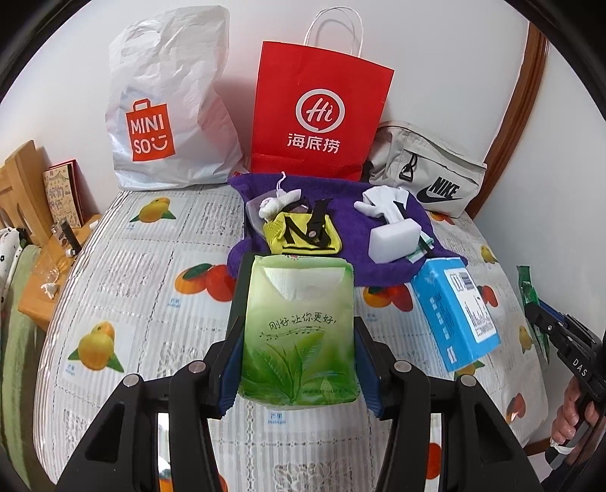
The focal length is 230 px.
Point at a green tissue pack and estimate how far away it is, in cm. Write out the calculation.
Pixel: (299, 333)
Edge pixels: (244, 330), (353, 336)
Apparent size = sqrt((353 - 244)^2 + (336 - 330)^2) = 109 px
Actual size: about 5.0 cm
Depth = focal length * actual size / apparent size = 230 * 5.0 / 109 = 10.6 cm
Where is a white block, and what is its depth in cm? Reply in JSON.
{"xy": [394, 242], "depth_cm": 31.3}
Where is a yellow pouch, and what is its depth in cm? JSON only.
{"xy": [303, 235], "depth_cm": 31.9}
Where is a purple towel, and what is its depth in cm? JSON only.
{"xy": [373, 272], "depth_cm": 29.1}
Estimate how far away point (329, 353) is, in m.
0.098
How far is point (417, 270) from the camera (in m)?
0.311
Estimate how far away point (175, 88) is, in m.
0.218
